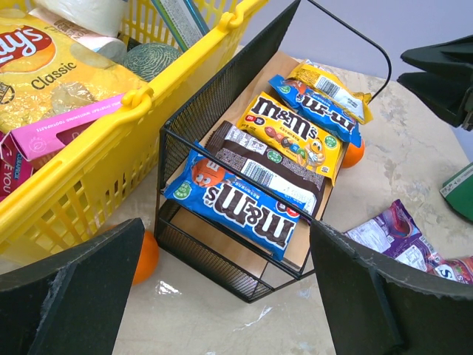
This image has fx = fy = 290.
Does the orange at <353, 155> come after or before the image centre in a left-to-right scan?

after

When rendering a z-buffer whose values increase with distance from the camera, which has the smaller value, the yellow packet at <267, 120> or the orange at <353, 155>?

the yellow packet

If a robot sorting these two by position mixed up its rule and ordered them right-to-left instead of left-to-right, which comes first, the yellow packet at <267, 120> or the orange at <353, 155>?

the orange

If you read the photo like a line of Hebrew text, does the purple candy bag at <392, 233> come before or after the middle?

before

